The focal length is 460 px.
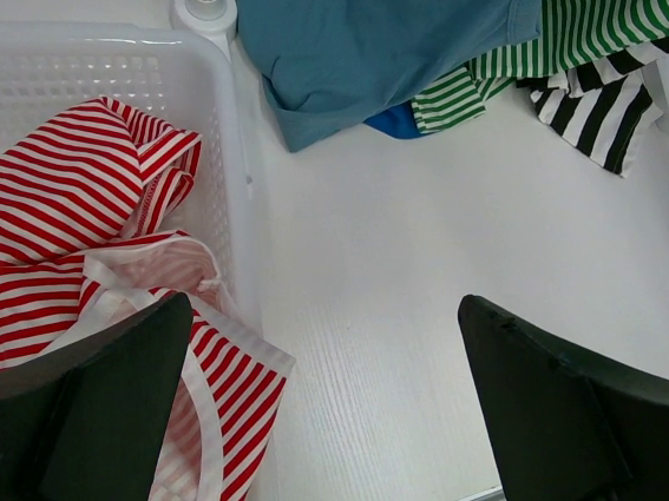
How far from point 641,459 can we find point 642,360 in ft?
1.571

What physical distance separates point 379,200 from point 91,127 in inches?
9.61

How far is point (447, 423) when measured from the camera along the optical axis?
0.402m

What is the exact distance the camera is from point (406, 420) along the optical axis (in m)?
0.395

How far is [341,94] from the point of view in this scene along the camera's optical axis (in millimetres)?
404

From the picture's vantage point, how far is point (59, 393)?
7.6cm

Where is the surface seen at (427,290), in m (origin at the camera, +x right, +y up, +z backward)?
(0.085, -0.037, -0.423)

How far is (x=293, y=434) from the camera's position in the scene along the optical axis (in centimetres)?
37.4

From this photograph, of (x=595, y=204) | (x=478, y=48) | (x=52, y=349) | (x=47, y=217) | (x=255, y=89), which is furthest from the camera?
(x=595, y=204)

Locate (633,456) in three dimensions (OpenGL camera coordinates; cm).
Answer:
(4.3, -2.9, -6.5)

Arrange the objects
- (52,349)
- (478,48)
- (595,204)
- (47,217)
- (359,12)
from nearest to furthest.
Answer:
1. (52,349)
2. (47,217)
3. (478,48)
4. (359,12)
5. (595,204)

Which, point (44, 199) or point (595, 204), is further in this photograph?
point (595, 204)

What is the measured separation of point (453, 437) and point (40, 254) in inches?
13.68

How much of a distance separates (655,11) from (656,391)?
383 mm

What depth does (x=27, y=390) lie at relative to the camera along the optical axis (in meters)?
0.070

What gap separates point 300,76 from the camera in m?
0.404

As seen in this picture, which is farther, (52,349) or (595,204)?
(595,204)

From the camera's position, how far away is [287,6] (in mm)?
405

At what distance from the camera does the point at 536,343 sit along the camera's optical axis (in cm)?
9.8

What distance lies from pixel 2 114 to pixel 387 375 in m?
0.366

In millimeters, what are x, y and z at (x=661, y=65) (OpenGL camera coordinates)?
(377, 214, -522)

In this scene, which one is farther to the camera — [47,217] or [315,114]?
[315,114]

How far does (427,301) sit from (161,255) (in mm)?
236
